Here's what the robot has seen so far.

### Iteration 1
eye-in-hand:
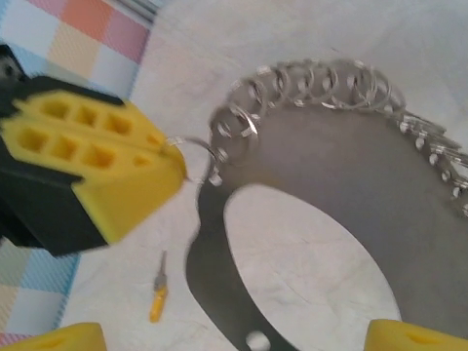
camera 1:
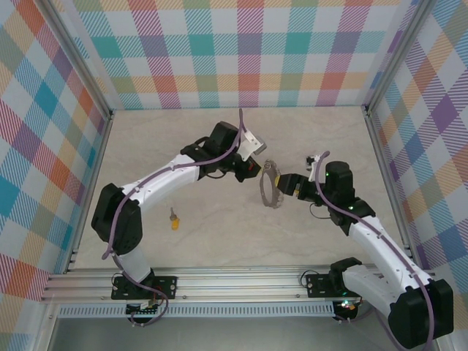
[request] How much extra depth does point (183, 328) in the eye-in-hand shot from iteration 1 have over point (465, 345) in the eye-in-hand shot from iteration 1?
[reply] Around 0.344 metres

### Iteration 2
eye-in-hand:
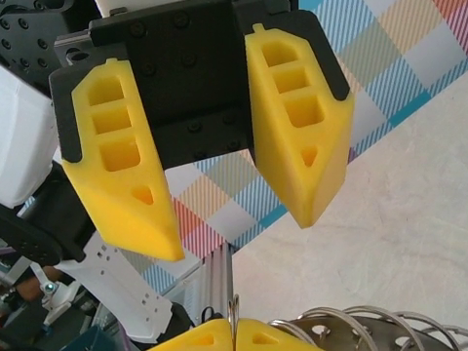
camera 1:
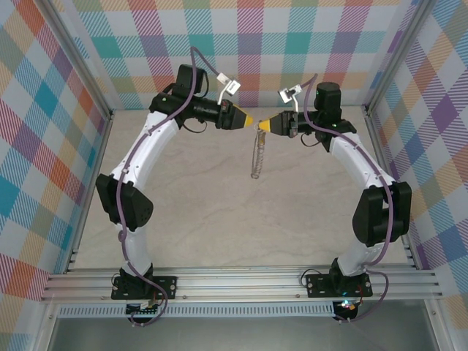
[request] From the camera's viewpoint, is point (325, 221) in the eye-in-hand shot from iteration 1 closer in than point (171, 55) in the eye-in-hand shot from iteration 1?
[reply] Yes
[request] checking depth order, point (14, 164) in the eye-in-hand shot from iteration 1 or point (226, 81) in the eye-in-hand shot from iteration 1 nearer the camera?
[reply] Point (14, 164) in the eye-in-hand shot from iteration 1
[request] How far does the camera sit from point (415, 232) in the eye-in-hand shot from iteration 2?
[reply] Around 0.513 metres
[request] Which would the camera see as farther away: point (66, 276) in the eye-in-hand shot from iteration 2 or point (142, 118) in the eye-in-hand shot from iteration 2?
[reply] Point (66, 276) in the eye-in-hand shot from iteration 2
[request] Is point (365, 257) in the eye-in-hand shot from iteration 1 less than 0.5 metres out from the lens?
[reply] Yes
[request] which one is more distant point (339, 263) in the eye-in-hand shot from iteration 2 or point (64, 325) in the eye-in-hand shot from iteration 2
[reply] Point (64, 325) in the eye-in-hand shot from iteration 2
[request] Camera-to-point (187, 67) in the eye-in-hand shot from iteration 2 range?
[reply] Around 0.152 metres
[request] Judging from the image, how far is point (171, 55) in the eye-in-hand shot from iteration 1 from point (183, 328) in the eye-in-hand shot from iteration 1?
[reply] Around 0.480 metres
